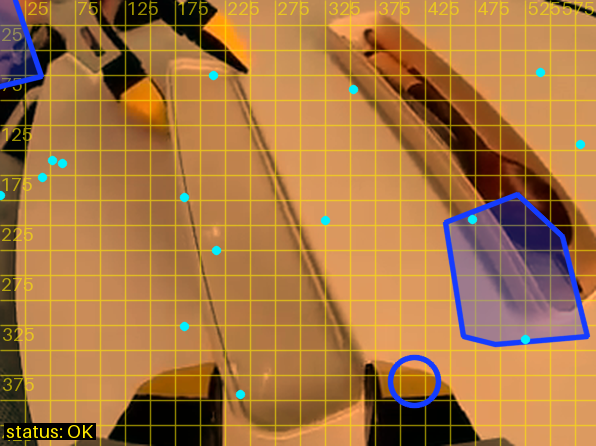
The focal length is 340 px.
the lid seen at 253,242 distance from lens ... 16 cm.
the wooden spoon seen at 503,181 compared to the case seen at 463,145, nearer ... The wooden spoon.
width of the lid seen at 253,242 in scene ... 5 cm.
